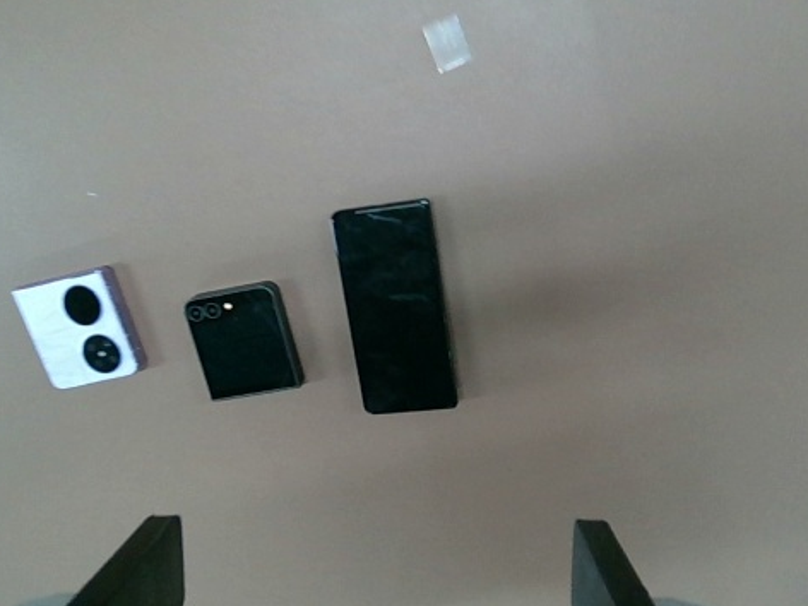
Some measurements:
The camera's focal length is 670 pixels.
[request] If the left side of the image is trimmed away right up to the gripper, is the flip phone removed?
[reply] yes
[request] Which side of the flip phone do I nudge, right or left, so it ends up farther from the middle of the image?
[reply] right
